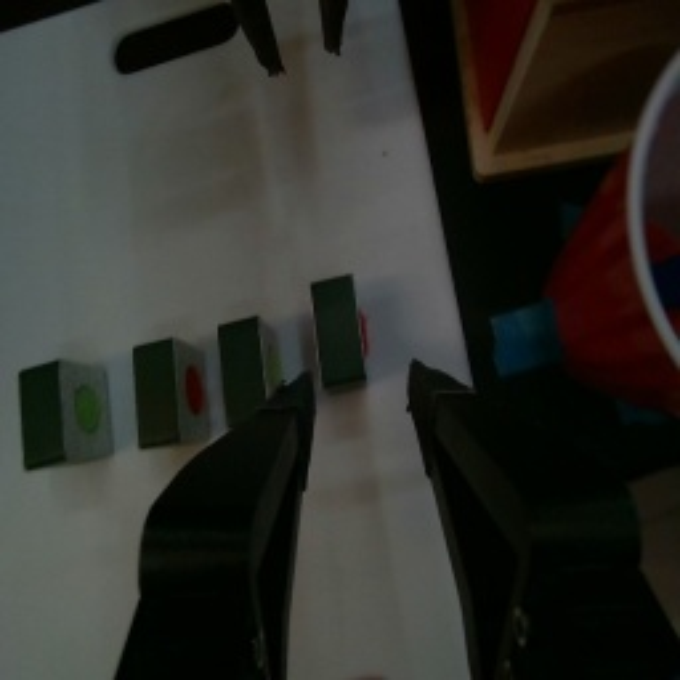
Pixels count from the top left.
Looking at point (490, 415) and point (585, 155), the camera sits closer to point (490, 415).
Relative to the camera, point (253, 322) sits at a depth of 0.198 m.
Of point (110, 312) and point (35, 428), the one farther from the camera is point (110, 312).
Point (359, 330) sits 0.195 m from the camera.
